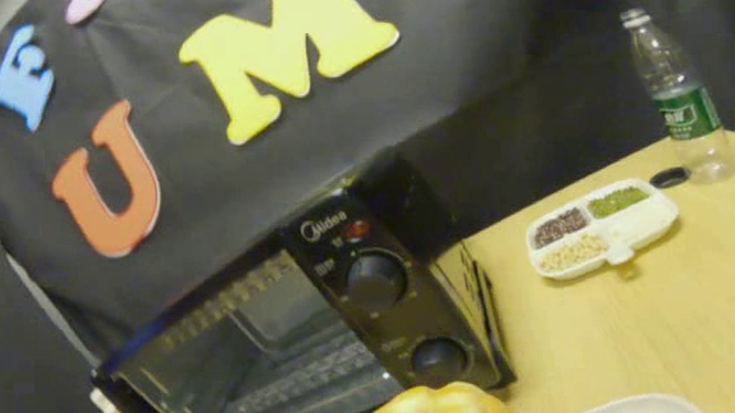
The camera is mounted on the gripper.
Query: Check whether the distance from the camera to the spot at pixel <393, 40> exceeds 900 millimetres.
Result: No
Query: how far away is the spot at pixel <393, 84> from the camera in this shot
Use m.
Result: 0.67
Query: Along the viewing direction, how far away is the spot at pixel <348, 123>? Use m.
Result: 0.69
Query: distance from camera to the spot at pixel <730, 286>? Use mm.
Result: 224
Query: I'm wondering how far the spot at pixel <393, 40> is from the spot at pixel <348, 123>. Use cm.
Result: 18
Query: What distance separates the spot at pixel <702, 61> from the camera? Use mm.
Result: 531
